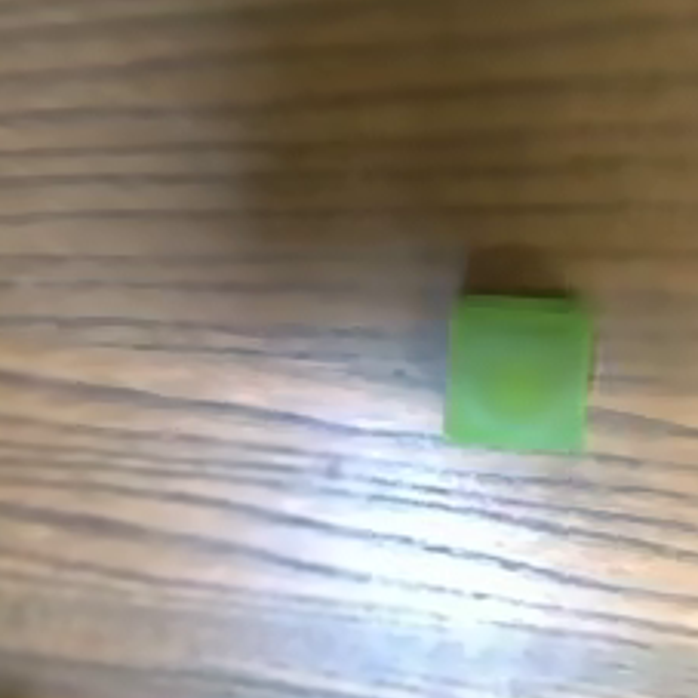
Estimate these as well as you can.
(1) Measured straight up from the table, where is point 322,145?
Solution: around 0 mm
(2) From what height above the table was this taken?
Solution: around 223 mm
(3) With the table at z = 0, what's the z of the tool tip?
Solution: around 128 mm
